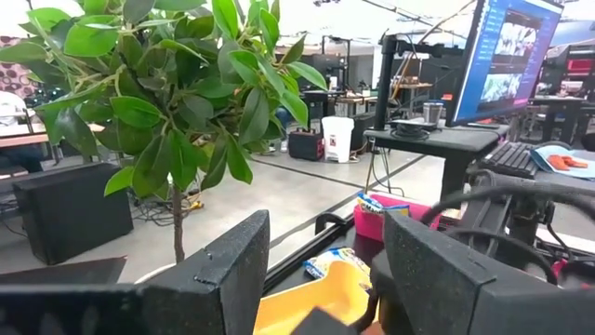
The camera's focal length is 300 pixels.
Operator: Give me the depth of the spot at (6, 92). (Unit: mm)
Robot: 2497 mm.
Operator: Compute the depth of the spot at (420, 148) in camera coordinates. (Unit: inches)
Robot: 45.8 in.
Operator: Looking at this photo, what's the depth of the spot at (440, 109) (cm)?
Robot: 141.4 cm.
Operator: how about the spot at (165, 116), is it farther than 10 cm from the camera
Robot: Yes.
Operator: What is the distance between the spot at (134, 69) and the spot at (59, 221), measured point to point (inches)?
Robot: 97.1 in.
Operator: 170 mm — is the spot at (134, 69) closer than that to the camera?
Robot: No.
